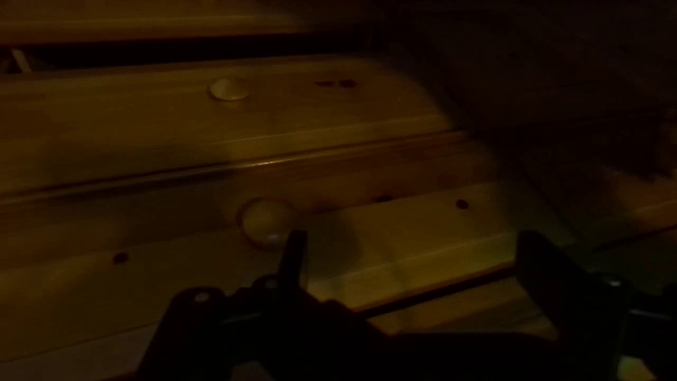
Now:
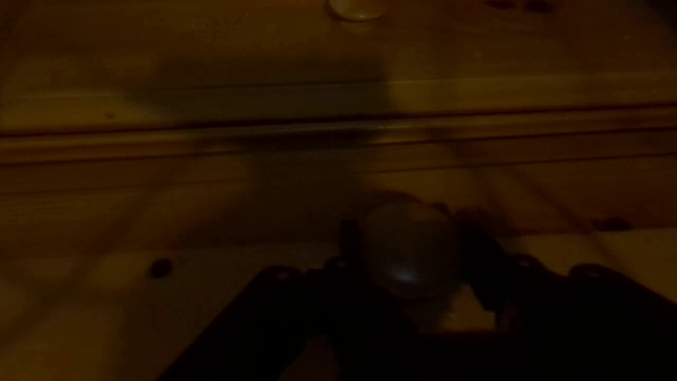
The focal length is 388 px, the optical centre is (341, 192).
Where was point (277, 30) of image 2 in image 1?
[176, 110]
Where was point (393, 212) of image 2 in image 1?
[258, 205]
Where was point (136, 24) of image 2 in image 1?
[65, 113]
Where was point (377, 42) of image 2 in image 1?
[245, 113]
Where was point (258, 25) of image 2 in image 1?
[161, 108]
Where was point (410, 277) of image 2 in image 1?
[268, 234]
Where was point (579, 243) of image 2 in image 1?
[362, 210]
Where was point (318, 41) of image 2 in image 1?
[205, 115]
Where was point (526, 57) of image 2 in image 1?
[339, 115]
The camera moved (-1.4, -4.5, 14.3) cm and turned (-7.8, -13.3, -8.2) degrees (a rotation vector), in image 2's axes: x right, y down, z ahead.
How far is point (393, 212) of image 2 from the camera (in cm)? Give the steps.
In image 1: (258, 205)
Lens distortion: small
Without the rotation = (258, 205) rotated by (7.8, 13.3, 8.2) degrees = (352, 147)
Shift in y = 147 - 212 = -65 px
Pixels from centre = 147 - 192 = -45 px
Depth = (focal length * move down - pixels from centre * move ahead) / shift = (388 * (-4.5) - (-45) * 14.3) / (-65) = (-1746 - (-643.5)) / (-65) = -1102.5 / (-65) = 17.0 cm
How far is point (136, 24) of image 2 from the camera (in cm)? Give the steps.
In image 1: (65, 113)
Lens distortion: small
Without the rotation = (65, 113) rotated by (7.8, 13.3, 8.2) degrees = (191, 39)
Shift in x = 191 - 136 = 55 px
Pixels from centre = 191 - 341 = -150 px
Depth = (focal length * move right - pixels from centre * move ahead) / shift = (388 * (-1.4) - (-150) * 14.3) / 55 = (-543.2 - (-2145)) / 55 = 1601.8 / 55 = 29.1 cm
